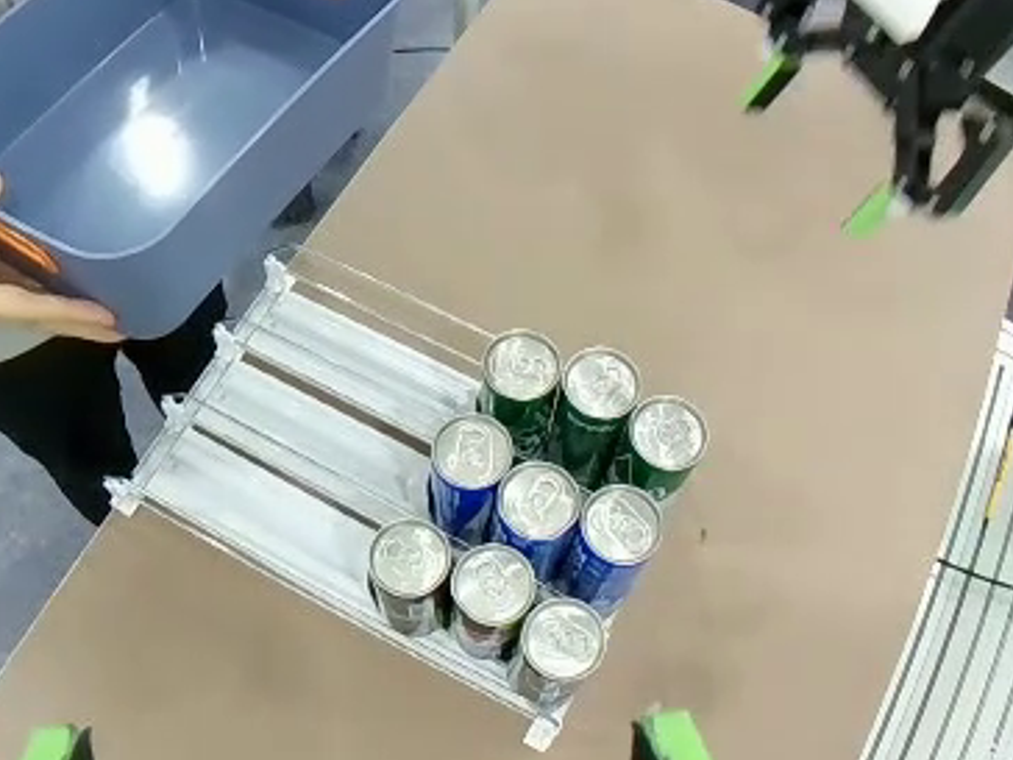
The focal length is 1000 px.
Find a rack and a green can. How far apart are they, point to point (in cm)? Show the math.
Rack: pixel (296, 446), depth ≈ 77.8 cm
Green can: pixel (519, 388), depth ≈ 63.7 cm
Offset across the image ≈ 15.7 cm
Depth offset = 77.8 − 63.7 = 14.1 cm
Straight-line distance = √(offset across the image² + depth offset²) = √(15.7² + 14.1²) = 21.1 cm
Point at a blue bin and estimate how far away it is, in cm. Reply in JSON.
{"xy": [179, 82], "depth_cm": 64.8}
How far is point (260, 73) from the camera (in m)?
0.643
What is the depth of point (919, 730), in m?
0.781
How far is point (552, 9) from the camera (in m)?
0.967
